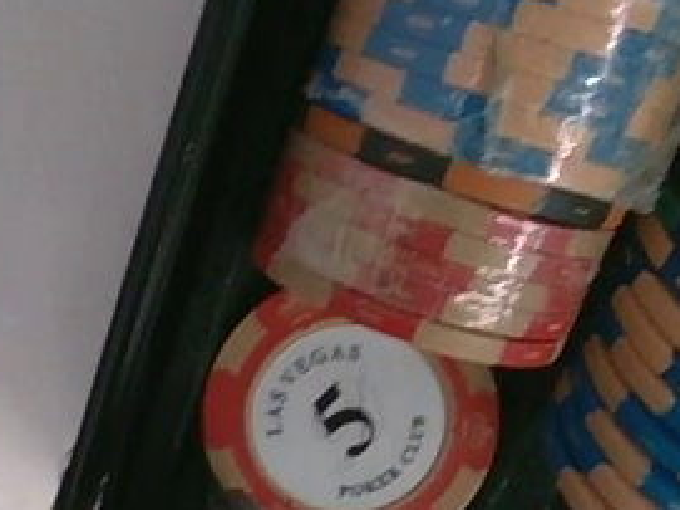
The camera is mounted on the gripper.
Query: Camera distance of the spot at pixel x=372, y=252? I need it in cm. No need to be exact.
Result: roughly 12 cm
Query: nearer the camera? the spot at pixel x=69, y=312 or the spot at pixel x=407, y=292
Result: the spot at pixel x=407, y=292
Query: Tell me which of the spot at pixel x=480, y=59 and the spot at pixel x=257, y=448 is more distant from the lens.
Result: the spot at pixel x=257, y=448
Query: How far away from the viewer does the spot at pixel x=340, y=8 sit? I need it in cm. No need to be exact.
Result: roughly 13 cm
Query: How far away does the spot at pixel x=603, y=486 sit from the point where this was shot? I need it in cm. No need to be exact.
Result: roughly 14 cm
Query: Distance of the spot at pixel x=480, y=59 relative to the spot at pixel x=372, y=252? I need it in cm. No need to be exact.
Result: roughly 2 cm
